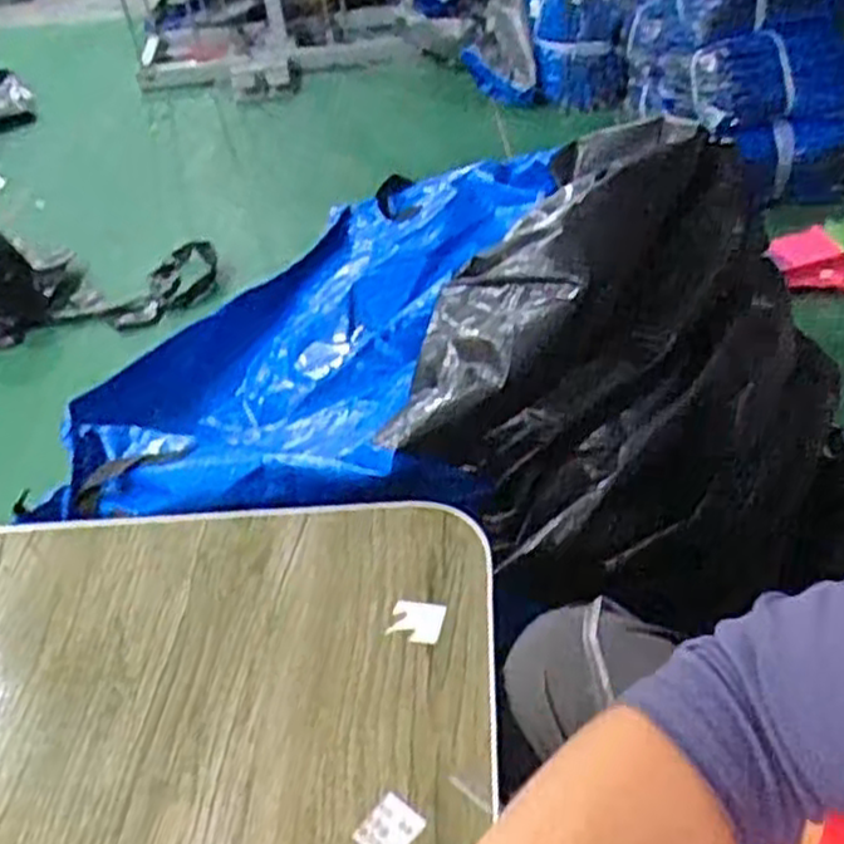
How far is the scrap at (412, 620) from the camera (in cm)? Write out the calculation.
Opposite edges: (391, 612), (443, 627)
True size: about 3.4 cm
Size in pixels = sqrt((443 - 391)^2 + (627 - 612)^2) = 54 px
Focal length: about 910 px
Distance from the camera = focal length * true size / size in pixels = 910 * 3.4 / 54 = 57.3 cm
